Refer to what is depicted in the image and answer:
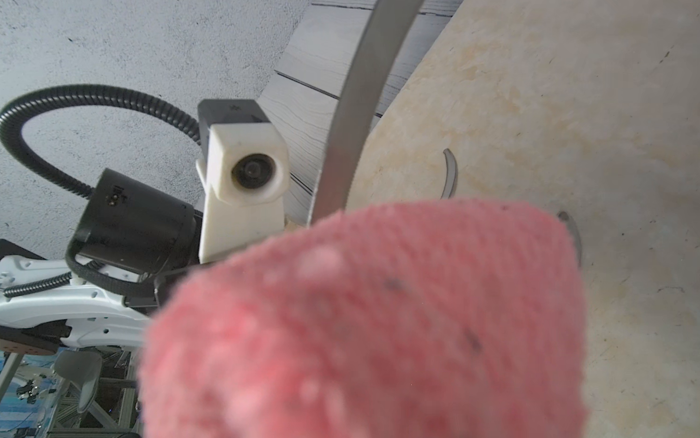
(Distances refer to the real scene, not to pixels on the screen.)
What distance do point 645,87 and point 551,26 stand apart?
0.563 feet

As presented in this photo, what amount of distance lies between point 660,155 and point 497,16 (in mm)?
355

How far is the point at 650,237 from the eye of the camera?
0.903ft

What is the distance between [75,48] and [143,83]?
0.281ft

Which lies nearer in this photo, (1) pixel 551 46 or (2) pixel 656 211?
(2) pixel 656 211

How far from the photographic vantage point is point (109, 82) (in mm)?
515

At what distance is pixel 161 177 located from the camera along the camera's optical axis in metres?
0.607

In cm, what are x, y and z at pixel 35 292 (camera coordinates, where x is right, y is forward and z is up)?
(-29.6, 30.1, -6.4)

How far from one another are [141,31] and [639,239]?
2.245 feet

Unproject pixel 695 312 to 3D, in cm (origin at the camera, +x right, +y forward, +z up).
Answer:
(27.7, 23.7, -6.9)

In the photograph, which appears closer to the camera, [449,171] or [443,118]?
[449,171]

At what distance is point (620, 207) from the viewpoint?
11.86 inches

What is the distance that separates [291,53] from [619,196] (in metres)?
0.533

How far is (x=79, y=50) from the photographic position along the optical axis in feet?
1.591

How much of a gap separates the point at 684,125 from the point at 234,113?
1.311ft

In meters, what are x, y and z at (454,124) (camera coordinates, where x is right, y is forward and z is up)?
(0.169, 0.506, 0.140)

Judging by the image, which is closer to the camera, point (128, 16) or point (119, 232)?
point (119, 232)

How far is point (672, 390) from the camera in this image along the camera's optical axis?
9.01 inches

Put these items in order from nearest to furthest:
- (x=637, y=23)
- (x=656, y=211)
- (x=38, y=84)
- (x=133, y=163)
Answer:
1. (x=656, y=211)
2. (x=637, y=23)
3. (x=38, y=84)
4. (x=133, y=163)

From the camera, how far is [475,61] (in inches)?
20.75

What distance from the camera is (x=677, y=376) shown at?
23.0 cm

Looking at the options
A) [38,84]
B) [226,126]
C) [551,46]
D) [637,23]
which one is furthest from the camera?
[38,84]

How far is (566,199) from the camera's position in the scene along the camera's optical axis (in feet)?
1.116
